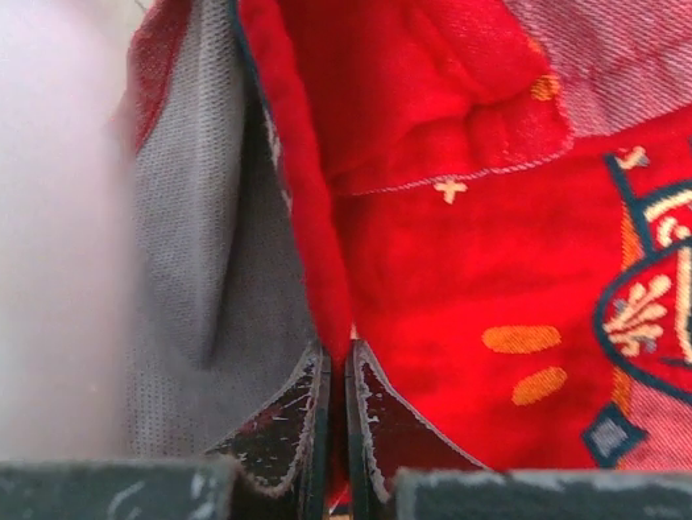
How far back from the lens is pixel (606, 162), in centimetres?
20.8 cm from the camera.
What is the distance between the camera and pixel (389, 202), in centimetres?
I'd estimate 22.3 cm.
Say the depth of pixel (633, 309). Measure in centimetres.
20.7 cm from the camera.
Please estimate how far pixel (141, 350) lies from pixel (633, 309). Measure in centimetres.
approx 19.1 cm
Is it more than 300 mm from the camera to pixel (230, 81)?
no
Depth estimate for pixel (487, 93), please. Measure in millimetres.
Pixel (487, 93) sits about 206 mm away.
